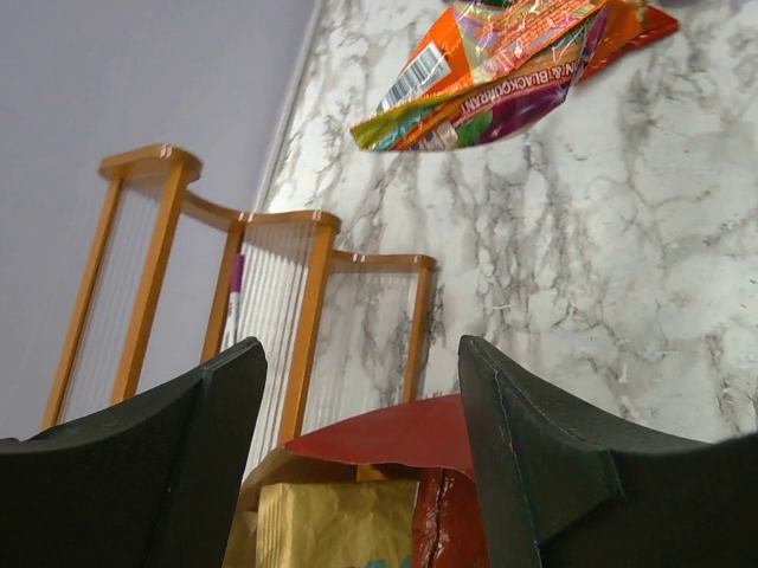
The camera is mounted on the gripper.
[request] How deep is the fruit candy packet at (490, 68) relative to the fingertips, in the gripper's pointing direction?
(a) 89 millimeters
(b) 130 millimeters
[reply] b
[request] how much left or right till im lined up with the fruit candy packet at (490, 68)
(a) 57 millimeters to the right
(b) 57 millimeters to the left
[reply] a
